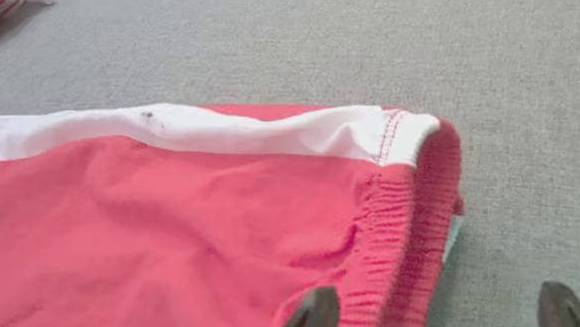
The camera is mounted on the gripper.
What's the camera depth reading for the garment at (89, 261)?

I'd estimate 209 mm.

If I'm looking through this camera, how far away is the surface at (317, 316)?

Roughly 95 mm from the viewpoint.

The surface at (53, 145) vs the surface at (26, 268): is the first one nearer the camera? Return a boolean.

False

which one closer to camera, the surface at (529, 147) or the surface at (322, 86)?

That would be the surface at (529, 147).

How far back from the lens is the surface at (560, 30)?

Maybe 257 mm.

How much distance separates the camera from the surface at (245, 325)?

Maybe 161 mm.

